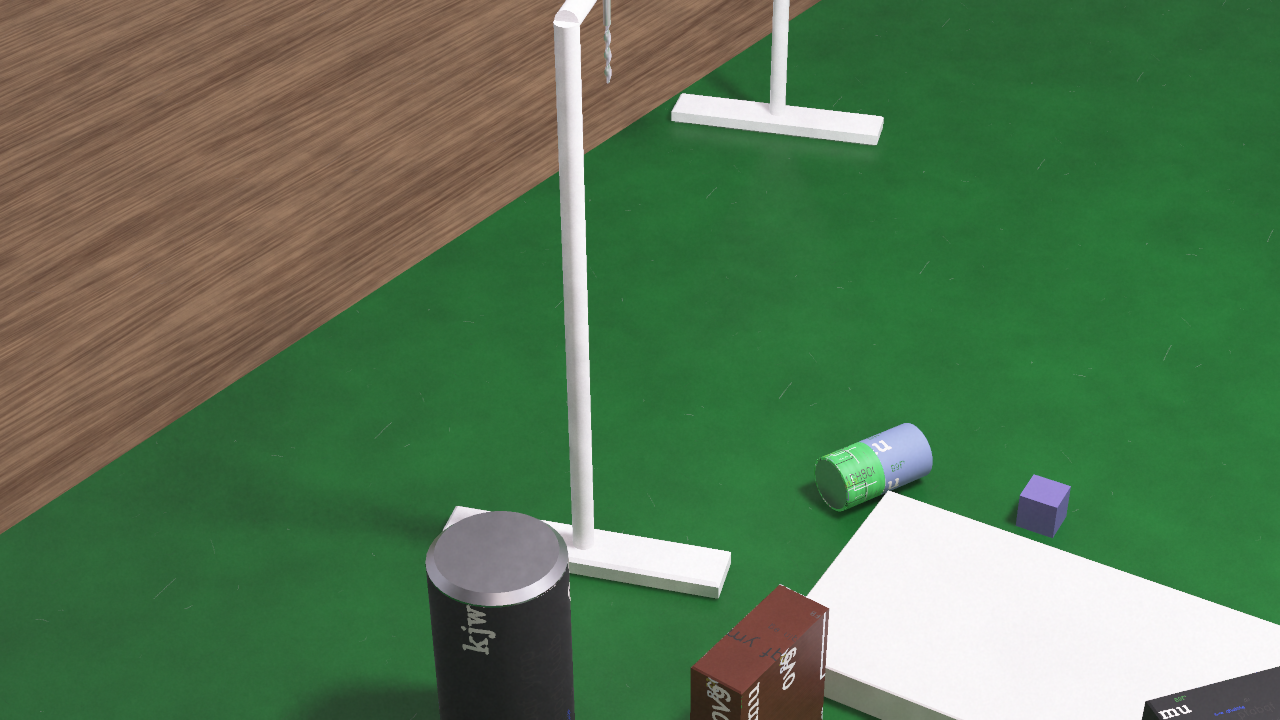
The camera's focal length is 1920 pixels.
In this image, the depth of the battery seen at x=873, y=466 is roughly 1.086 m.
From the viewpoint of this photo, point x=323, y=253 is 2.501 m away.
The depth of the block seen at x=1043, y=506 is 1.069 m.
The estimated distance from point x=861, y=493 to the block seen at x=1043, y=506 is 0.101 m.
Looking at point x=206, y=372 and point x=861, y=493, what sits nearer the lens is point x=861, y=493.
